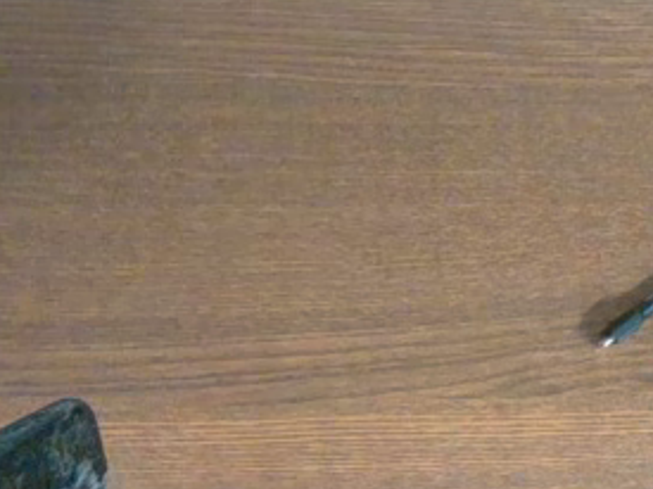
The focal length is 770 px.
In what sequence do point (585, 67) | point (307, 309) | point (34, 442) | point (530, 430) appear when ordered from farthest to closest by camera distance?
point (585, 67), point (307, 309), point (530, 430), point (34, 442)

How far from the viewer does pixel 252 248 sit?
40.0 centimetres

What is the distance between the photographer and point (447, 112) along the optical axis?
16.40 inches

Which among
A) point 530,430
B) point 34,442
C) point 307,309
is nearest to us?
point 34,442

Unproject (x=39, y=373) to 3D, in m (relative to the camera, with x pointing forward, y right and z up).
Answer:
(0.389, -0.126, -0.057)

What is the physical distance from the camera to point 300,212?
40.4 centimetres

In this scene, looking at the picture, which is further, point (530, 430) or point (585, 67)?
point (585, 67)

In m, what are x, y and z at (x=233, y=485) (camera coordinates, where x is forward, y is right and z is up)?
(0.364, -0.038, -0.105)

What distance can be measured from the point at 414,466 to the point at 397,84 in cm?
20.1

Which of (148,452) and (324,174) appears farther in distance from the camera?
(324,174)

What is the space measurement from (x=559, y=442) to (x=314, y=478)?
112 millimetres

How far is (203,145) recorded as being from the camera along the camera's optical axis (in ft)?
1.385

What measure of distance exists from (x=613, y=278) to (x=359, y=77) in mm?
177

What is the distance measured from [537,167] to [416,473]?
16.7cm

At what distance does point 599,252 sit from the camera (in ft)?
1.252

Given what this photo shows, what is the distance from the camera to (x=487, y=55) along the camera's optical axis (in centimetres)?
42.6

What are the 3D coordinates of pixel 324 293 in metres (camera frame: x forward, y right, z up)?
(0.389, 0.001, -0.023)

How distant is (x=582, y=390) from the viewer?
36.0 cm

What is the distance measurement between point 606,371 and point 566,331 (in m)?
0.027

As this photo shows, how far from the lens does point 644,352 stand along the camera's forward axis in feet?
1.190

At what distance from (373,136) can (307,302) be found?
0.315ft

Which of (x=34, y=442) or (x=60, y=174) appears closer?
(x=34, y=442)

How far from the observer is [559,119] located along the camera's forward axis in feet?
1.342
